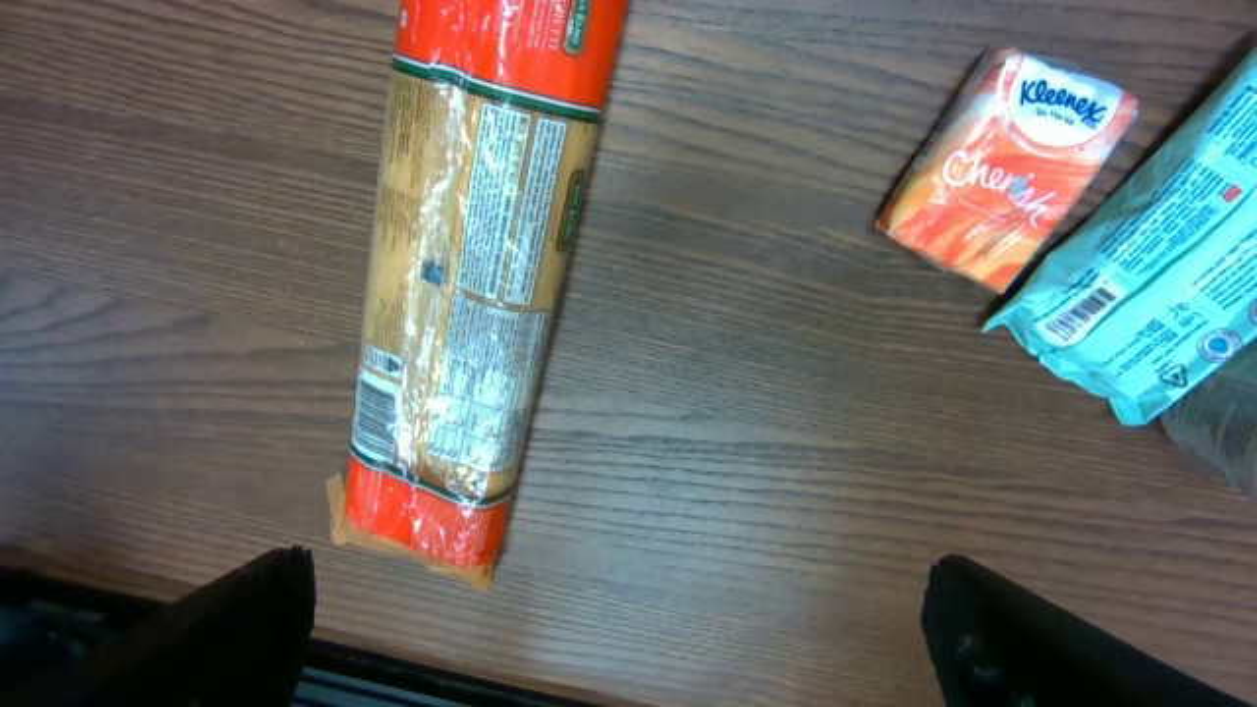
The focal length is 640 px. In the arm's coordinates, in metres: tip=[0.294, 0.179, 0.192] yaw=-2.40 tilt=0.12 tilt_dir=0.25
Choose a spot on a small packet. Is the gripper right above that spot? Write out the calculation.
Small packet: pixel (1014, 154)
Going straight down, the gripper lands at: (675, 268)
Offset right in the image: about 0.117 m
Offset up in the image: about 0.053 m
Image right, in the arm's axes = (cos(yaw), sin(yaw)) = (cos(-2.40), sin(-2.40)) = (-0.737, -0.675)
Image up, in the arm's axes = (-sin(yaw), cos(yaw)) = (0.675, -0.737)
Move = offset right * image right + offset up * image up = 0.117 * (-0.737, -0.675) + 0.053 * (0.675, -0.737) = (-0.050, -0.118) m
New position = tip + move = (0.294, 0.179) + (-0.050, -0.118) = (0.244, 0.061) m
Distance to move = sqrt((-0.050)^2 + (-0.118)^2) = 0.128 m
Lined up (within 0.02 m)? 0.128 >= 0.02, so no
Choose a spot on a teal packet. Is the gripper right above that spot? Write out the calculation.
Teal packet: pixel (1132, 311)
Going straight down, the gripper lands at: (675, 268)
Offset right in the image: about 0.173 m
Offset up in the image: about -0.004 m
Image right, in the arm's axes = (cos(yaw), sin(yaw)) = (cos(-2.40), sin(-2.40)) = (-0.737, -0.675)
Image up, in the arm's axes = (-sin(yaw), cos(yaw)) = (0.675, -0.737)
Move = offset right * image right + offset up * image up = 0.173 * (-0.737, -0.675) + (-0.004) * (0.675, -0.737) = (-0.130, -0.114) m
New position = tip + move = (0.294, 0.179) + (-0.130, -0.114) = (0.164, 0.065) m
Distance to move = sqrt((-0.130)^2 + (-0.114)^2) = 0.173 m
Lined up (within 0.02 m)? 0.173 >= 0.02, so no
